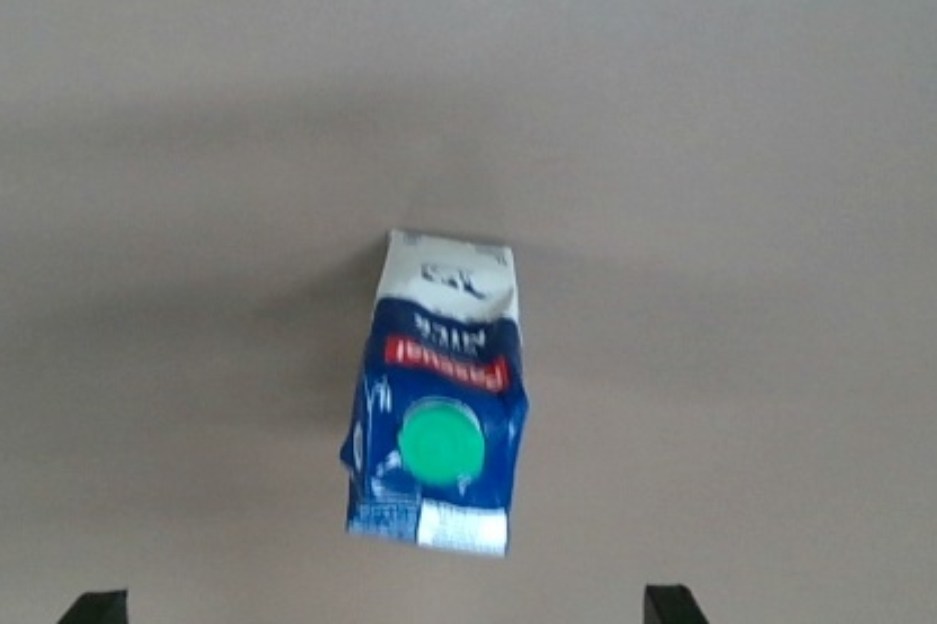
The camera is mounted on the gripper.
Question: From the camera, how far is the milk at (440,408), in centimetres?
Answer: Around 35.1 centimetres

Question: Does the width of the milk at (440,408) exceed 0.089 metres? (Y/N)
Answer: N

